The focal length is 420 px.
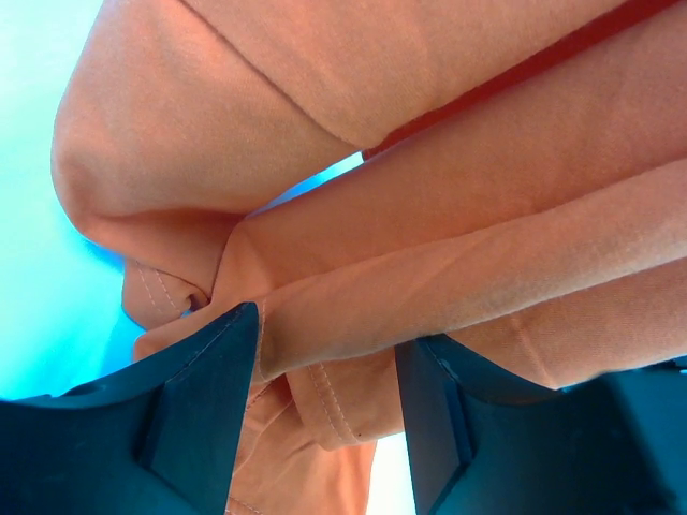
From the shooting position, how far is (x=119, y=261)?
15.7 cm

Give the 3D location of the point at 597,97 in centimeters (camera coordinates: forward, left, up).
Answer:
(9.6, -6.0, 3.9)

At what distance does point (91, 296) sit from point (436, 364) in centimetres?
12.1

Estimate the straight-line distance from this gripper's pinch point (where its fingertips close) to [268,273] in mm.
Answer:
24

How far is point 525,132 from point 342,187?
5.5 cm

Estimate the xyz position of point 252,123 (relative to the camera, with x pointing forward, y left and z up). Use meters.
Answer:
(0.095, 0.020, 0.032)

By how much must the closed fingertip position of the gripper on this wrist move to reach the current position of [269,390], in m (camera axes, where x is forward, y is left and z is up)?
(0.026, 0.023, -0.036)

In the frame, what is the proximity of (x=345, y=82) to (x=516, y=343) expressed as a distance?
3.39 inches

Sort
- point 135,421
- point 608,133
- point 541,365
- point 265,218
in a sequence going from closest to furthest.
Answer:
1. point 135,421
2. point 608,133
3. point 541,365
4. point 265,218

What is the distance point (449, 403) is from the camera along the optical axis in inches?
2.87

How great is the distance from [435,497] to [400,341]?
0.041 metres

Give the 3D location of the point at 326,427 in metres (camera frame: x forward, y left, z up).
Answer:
(0.156, 0.005, -0.061)

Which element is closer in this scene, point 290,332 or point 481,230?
point 481,230

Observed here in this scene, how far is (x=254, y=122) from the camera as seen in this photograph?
9.5 cm

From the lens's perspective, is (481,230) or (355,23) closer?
(355,23)

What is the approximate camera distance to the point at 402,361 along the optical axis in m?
0.126

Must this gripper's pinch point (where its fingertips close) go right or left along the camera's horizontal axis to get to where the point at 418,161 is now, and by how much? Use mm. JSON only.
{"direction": "right", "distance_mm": 28}

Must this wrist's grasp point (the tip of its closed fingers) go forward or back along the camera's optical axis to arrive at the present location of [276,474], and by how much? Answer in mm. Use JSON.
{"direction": "forward", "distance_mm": 33}

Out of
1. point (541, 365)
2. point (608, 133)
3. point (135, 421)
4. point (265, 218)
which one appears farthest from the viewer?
point (265, 218)

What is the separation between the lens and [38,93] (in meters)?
0.150

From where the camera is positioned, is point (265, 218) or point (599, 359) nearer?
point (599, 359)

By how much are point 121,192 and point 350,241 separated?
68 mm

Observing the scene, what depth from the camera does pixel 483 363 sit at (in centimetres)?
9.0

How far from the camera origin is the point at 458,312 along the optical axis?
0.341 ft

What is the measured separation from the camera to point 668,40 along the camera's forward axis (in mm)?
89

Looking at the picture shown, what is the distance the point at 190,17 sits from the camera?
8.6cm

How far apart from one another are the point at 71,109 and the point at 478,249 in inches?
4.40
